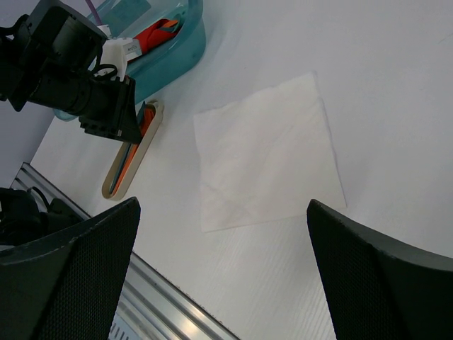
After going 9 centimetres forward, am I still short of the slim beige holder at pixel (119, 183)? yep
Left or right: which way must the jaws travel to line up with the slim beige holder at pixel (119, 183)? left
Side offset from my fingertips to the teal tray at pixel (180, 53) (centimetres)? left 7.7 centimetres
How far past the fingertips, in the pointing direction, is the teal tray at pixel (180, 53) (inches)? 14.4 inches
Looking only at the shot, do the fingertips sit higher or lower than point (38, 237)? higher
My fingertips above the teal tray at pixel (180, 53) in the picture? nope
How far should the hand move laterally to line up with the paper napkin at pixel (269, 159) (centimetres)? right 6.0 centimetres
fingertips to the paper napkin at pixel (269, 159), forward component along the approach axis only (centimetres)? 17.7 centimetres
